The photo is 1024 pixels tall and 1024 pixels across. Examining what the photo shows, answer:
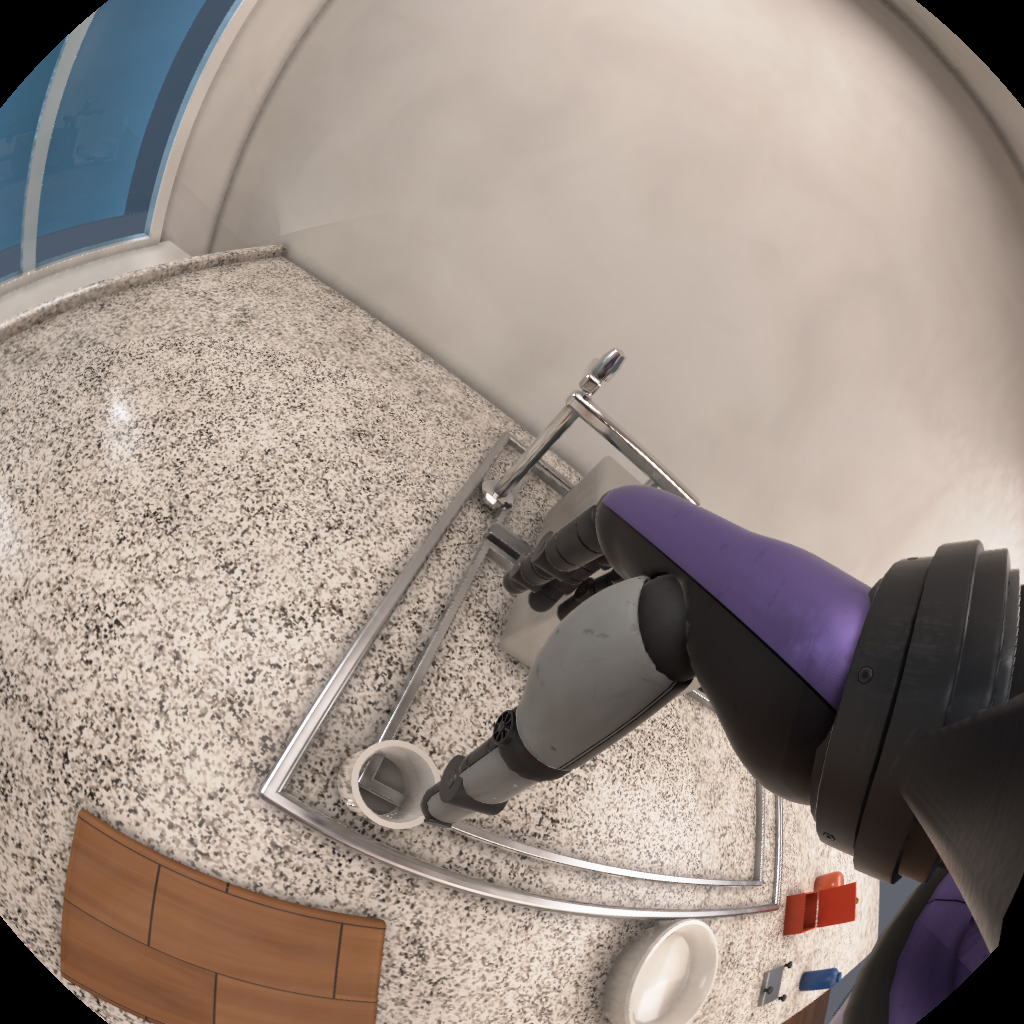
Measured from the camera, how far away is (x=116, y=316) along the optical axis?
407 millimetres

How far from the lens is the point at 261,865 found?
20.7 centimetres

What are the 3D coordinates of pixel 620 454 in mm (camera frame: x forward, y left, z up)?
(958, -273, 145)

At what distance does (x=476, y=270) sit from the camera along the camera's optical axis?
0.791m

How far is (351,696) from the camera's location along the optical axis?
383 mm

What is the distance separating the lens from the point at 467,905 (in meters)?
0.279

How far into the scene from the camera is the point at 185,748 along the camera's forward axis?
23.6cm

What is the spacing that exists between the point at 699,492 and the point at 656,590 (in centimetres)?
94.1

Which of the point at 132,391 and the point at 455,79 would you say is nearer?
the point at 132,391

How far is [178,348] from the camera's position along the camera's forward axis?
479mm

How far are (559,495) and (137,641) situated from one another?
821mm

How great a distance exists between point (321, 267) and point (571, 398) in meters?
0.857

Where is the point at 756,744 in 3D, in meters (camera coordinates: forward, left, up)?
(0.072, -0.061, -0.058)

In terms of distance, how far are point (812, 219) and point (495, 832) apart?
3.987 ft

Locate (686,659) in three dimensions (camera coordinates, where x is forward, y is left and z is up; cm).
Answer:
(11.0, -5.5, -4.7)

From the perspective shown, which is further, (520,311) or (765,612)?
(520,311)

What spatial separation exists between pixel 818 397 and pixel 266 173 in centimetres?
164.8

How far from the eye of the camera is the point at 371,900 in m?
0.239

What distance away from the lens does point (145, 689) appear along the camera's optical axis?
0.240 m

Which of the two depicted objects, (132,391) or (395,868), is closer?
(395,868)

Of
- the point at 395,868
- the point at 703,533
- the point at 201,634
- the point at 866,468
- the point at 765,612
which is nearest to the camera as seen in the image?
the point at 765,612

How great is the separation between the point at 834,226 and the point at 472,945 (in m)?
1.350

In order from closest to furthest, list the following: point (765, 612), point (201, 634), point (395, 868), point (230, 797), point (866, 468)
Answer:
point (765, 612) → point (230, 797) → point (395, 868) → point (201, 634) → point (866, 468)
